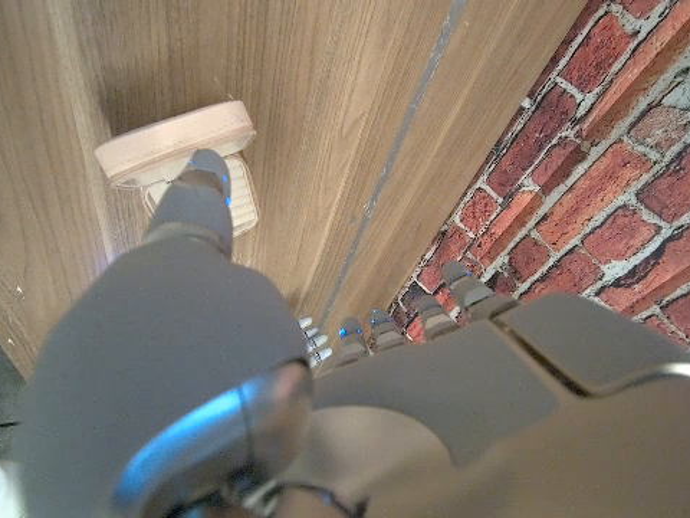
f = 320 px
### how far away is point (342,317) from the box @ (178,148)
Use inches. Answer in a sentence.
Between the box @ (178,148) and point (342,317), the distance is 25.3 in.

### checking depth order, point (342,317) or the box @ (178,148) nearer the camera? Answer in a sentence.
Of point (342,317) and the box @ (178,148), the lower depth value goes to the box @ (178,148).

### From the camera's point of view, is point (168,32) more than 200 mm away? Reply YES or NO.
YES

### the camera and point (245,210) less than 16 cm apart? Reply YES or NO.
NO

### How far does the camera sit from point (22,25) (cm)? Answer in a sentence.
Seen from the camera, point (22,25) lies at a depth of 20.1 cm.

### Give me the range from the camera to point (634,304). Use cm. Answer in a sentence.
Relative to the camera, point (634,304) sits at a depth of 48.6 cm.

